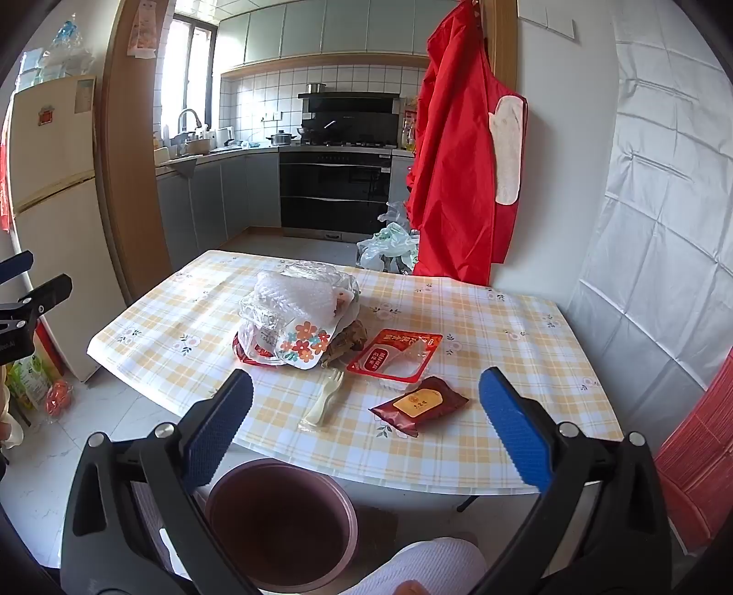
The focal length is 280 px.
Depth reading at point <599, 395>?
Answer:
1.4 ft
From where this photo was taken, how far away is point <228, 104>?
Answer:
7.3 ft
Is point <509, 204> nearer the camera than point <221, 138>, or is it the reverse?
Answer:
point <509, 204>
